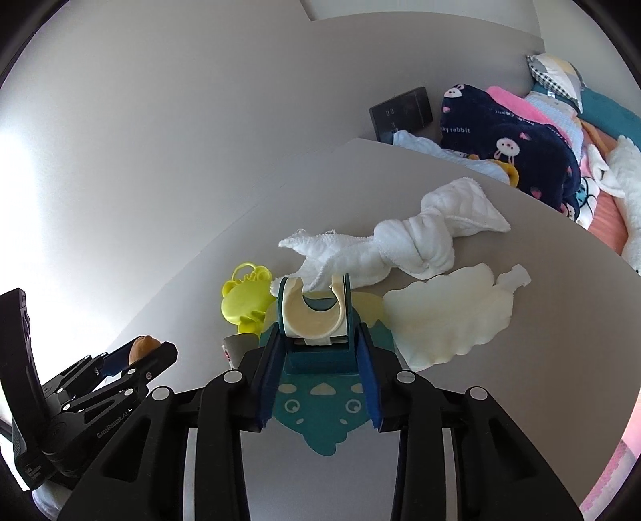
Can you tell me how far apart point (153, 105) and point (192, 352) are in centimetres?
28.6

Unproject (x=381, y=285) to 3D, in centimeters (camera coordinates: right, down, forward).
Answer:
(4.9, 1.2, 19.1)

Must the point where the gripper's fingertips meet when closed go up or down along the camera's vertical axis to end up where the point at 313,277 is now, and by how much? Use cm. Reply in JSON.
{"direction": "up", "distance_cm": 3.1}

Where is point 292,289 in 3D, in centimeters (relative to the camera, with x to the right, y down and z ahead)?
(-1.3, 1.0, 11.5)

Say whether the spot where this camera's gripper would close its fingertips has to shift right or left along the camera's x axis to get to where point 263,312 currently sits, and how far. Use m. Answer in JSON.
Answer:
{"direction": "left", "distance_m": 0.047}

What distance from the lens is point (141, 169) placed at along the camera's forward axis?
0.224 metres

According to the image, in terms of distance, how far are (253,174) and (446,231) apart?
265mm

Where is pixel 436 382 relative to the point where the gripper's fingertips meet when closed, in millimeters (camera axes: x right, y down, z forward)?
(74, 36, 5)

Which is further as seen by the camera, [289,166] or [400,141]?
[400,141]

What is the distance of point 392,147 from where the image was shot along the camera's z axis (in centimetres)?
31.8

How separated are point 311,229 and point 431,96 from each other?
0.437 metres

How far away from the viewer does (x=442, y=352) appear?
122 mm

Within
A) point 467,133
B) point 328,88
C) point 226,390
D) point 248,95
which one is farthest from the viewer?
point 467,133

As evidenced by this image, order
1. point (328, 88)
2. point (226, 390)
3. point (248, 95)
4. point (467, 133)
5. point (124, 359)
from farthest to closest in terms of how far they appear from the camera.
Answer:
point (467, 133) → point (328, 88) → point (248, 95) → point (124, 359) → point (226, 390)

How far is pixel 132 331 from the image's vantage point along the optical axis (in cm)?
28.4

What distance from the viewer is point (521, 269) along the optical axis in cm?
13.4

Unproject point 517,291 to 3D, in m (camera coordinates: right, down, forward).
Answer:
(0.150, 0.016, 0.143)

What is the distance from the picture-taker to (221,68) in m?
0.208

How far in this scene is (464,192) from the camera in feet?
0.624

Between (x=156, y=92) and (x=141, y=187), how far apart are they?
121mm

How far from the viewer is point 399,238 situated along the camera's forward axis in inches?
6.14

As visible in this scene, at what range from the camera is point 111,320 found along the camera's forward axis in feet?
0.917

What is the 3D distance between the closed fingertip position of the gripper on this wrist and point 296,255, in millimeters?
132

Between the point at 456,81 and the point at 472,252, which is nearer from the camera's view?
the point at 472,252

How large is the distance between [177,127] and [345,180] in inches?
8.88

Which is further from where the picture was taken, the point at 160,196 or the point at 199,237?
the point at 199,237

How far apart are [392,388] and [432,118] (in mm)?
555
